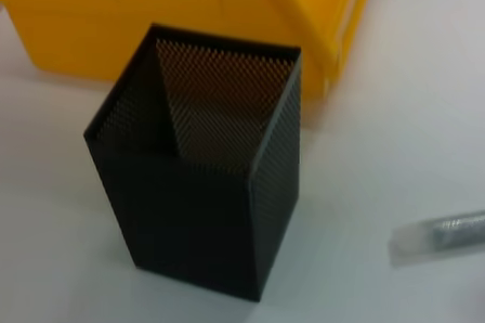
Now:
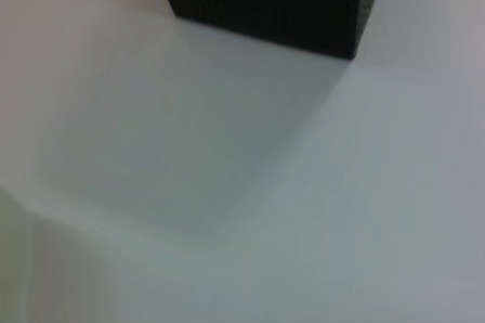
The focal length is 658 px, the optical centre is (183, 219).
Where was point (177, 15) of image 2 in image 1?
[136, 266]
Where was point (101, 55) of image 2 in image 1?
[79, 292]
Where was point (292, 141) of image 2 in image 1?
out of view
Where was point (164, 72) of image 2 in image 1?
[125, 305]
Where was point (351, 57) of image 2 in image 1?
[258, 300]
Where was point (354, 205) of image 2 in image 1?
out of view
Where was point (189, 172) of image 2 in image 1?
out of view
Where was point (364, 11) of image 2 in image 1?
[262, 268]
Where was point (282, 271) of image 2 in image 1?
out of view
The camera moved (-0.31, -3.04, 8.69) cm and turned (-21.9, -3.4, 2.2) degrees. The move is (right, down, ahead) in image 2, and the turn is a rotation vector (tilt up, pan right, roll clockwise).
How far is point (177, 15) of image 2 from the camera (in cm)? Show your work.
Same point in image 1: (136, 266)
Lens distortion: small
With the camera's turn undone = (136, 266) rotated by (21.9, 3.4, -2.2) degrees = (171, 9)
Shift in x = 171 - 177 = -6 px, too small to triangulate
Depth by eye ~ 25.6 cm
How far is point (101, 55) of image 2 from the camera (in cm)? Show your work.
Same point in image 1: (79, 292)
Lens distortion: small
With the camera's turn undone = (79, 292) rotated by (21.9, 3.4, -2.2) degrees = (115, 39)
Shift in y = 39 - 55 = -16 px
Pixels from centre = 39 - 219 = -180 px
Depth = (focal length * move down - pixels from centre * move ahead) / shift = (658 * (-3.04) - (-180) * 8.69) / (-16) = (-2000.32 - (-1564.2)) / (-16) = -436.12 / (-16) = 27.3 cm
